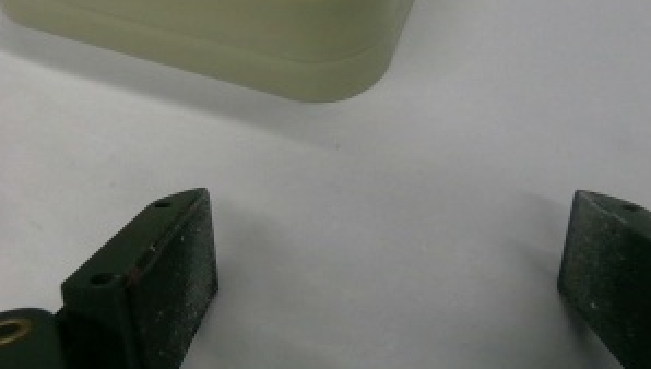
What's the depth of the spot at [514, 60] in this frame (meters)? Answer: 0.133 m, roughly.
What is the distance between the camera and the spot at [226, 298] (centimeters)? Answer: About 10.2 cm from the camera.
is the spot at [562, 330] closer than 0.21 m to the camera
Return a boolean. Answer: true
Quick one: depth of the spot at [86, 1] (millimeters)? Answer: 126 mm.
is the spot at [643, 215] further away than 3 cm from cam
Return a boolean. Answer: true
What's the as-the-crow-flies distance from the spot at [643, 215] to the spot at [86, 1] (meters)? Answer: The distance is about 0.135 m.
